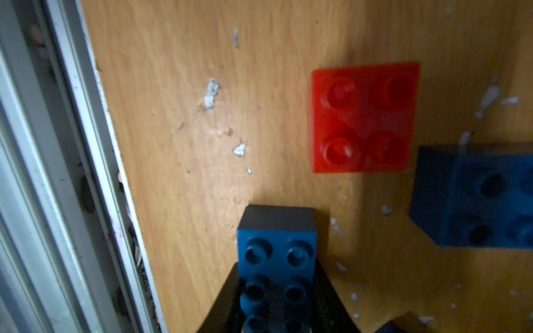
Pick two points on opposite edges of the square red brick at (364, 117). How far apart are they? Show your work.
Physical size ≈ 3.2 cm
Edges: (312, 118), (414, 117)
Apparent size = √((414 − 312)² + (118 − 117)²) = 102 px
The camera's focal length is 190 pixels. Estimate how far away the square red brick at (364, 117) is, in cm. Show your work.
Depth = focal length × physical size / apparent size = 190 × 3.2 / 102 = 6.0 cm
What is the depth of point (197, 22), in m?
0.07
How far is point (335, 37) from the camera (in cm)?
7.0
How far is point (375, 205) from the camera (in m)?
0.09
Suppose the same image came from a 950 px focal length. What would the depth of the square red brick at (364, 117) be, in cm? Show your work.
Depth = focal length × physical size / apparent size = 950 × 3.2 / 102 = 29.8 cm
